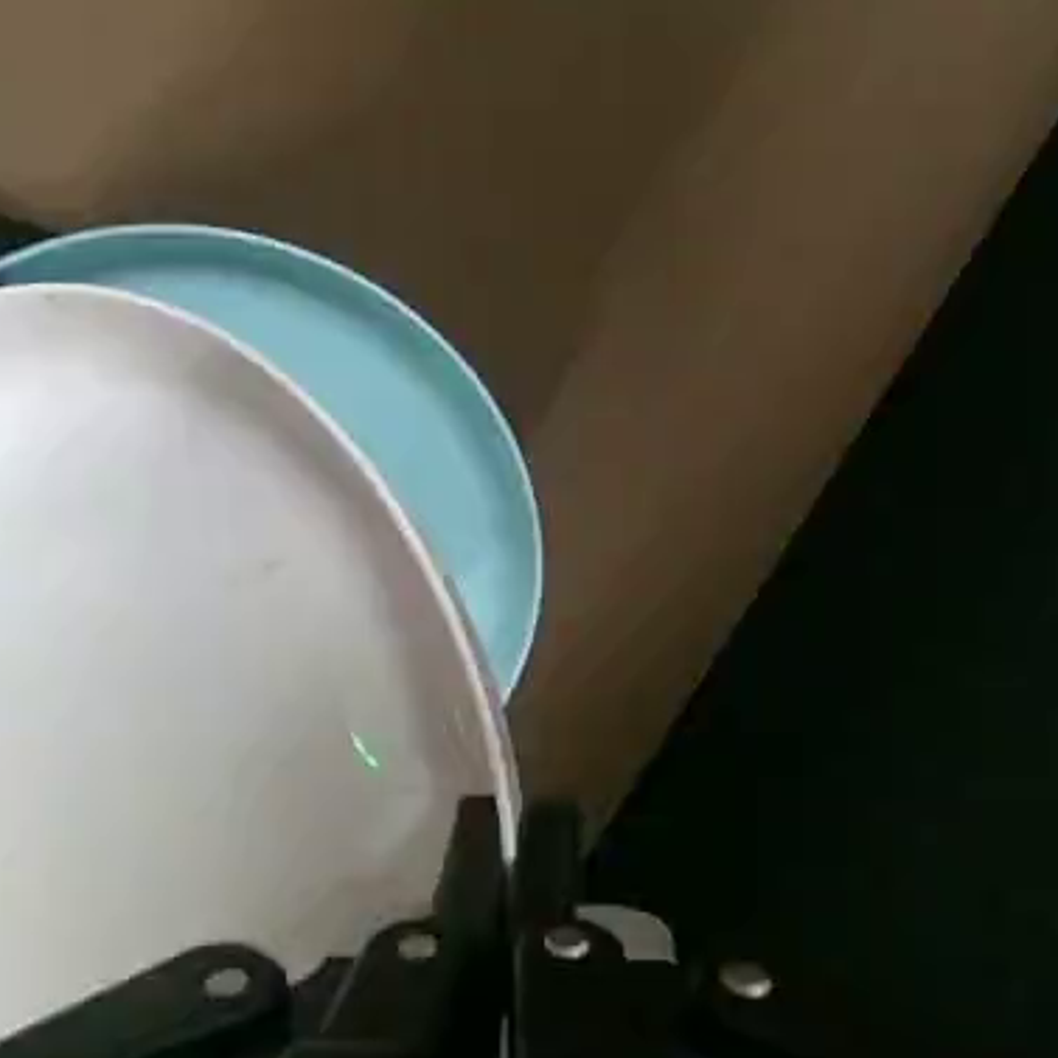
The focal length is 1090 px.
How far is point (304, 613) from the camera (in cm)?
16.6
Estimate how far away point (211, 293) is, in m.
0.27
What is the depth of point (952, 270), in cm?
64.7
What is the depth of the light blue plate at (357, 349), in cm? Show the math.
Real size: about 13.2 cm
Edges: (124, 228), (540, 570)
Size in pixels = sqrt((540 - 124)^2 + (570 - 228)^2) = 539 px
Distance from the camera = focal length * real size / size in pixels = 1090 * 13.2 / 539 = 26.7 cm
